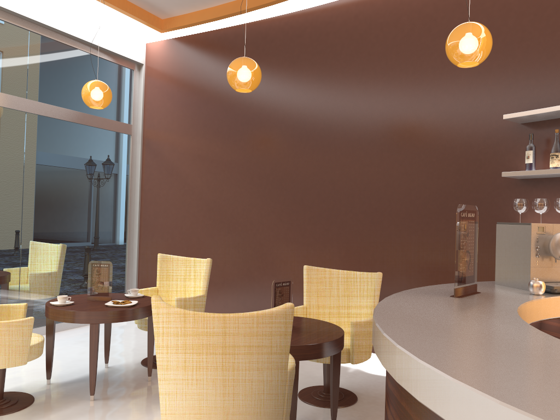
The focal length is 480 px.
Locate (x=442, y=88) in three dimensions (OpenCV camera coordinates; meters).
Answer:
(1.49, -1.11, 4.44)

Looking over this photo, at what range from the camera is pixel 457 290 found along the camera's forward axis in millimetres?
2153

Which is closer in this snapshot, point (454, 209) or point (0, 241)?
point (454, 209)

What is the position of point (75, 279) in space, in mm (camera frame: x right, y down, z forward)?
(-2497, 852, 5928)

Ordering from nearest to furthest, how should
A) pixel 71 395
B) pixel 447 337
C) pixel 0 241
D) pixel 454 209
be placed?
pixel 447 337 → pixel 71 395 → pixel 454 209 → pixel 0 241

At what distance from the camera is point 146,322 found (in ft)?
14.6

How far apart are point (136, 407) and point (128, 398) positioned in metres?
0.21

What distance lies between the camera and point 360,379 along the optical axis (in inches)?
171

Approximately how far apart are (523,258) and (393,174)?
237 centimetres

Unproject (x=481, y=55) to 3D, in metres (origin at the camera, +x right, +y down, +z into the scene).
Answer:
(1.32, -1.01, 3.18)

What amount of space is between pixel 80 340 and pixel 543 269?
4731mm

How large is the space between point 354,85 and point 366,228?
150 cm

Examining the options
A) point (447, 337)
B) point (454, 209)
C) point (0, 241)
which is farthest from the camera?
point (0, 241)

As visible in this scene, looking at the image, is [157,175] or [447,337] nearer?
[447,337]

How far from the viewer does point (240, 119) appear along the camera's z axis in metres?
5.95

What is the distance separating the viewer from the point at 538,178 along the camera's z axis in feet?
12.3

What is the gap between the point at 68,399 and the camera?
3.68 meters

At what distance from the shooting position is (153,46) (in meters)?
6.69

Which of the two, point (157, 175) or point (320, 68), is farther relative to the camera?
point (157, 175)

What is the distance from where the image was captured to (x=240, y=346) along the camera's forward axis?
2.21m

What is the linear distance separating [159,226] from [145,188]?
58 cm

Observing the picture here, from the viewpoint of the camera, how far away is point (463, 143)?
4276mm

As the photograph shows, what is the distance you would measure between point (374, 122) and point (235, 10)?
7.47ft
